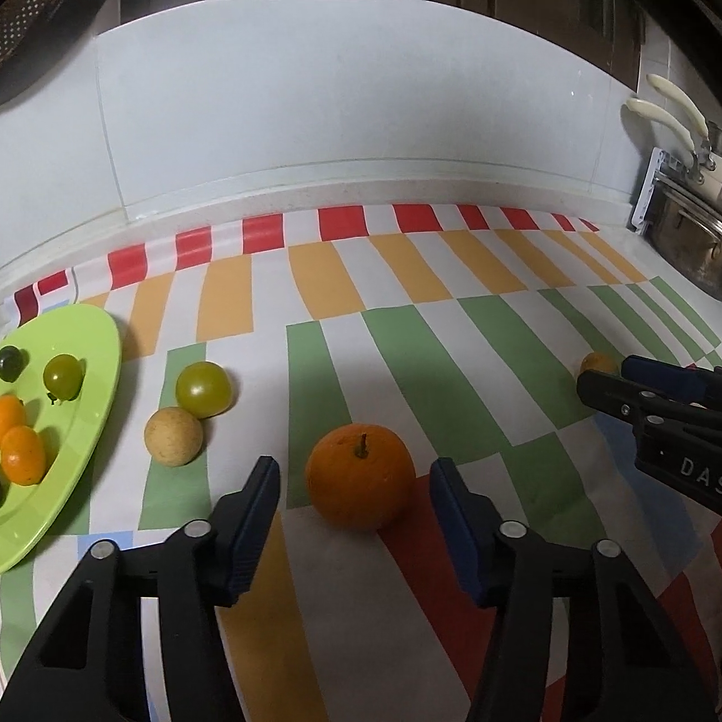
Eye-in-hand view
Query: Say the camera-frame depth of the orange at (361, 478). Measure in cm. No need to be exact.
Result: Approximately 11 cm
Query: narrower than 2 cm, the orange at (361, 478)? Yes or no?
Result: No
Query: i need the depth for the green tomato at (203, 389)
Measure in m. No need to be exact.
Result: Approximately 0.15 m
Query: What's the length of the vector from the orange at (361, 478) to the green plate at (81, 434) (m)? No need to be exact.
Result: Approximately 0.14 m
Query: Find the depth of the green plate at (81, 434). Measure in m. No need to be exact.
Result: Approximately 0.13 m
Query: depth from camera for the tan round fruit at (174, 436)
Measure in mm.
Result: Approximately 129 mm
